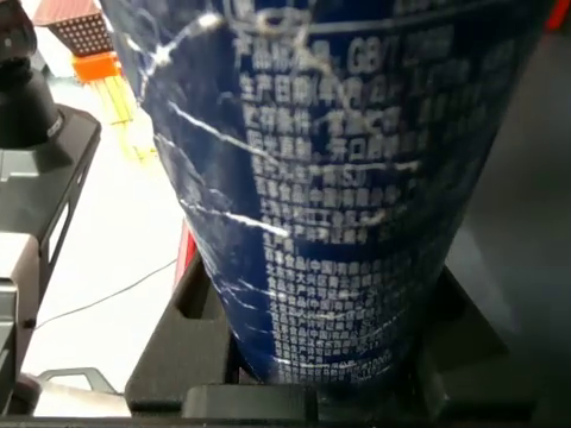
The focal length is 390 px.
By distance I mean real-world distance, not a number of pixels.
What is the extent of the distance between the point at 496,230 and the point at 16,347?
0.388 meters

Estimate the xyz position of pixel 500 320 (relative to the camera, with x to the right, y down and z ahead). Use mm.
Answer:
(102, 51, 185)

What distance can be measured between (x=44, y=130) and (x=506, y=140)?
0.464m

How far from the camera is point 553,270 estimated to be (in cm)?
20.1

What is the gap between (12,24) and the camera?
36.9 centimetres

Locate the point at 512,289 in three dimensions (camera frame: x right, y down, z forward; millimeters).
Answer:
(114, 38, 196)

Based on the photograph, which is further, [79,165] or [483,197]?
[79,165]

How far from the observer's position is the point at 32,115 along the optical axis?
0.425 m

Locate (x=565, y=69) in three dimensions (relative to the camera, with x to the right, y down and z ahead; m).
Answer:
(0.225, -0.116, 0.312)

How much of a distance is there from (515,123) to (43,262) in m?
0.434

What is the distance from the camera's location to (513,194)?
0.236 meters

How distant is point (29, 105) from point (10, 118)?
2.4cm

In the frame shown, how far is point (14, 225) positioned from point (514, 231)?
428mm

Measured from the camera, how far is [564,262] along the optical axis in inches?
8.00

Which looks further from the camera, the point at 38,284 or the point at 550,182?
the point at 38,284

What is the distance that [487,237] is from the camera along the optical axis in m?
0.217

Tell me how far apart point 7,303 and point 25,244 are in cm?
5.6

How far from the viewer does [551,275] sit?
0.652ft

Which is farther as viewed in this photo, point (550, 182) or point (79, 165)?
point (79, 165)

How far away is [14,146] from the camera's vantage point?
427 millimetres

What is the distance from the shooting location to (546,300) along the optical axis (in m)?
0.191
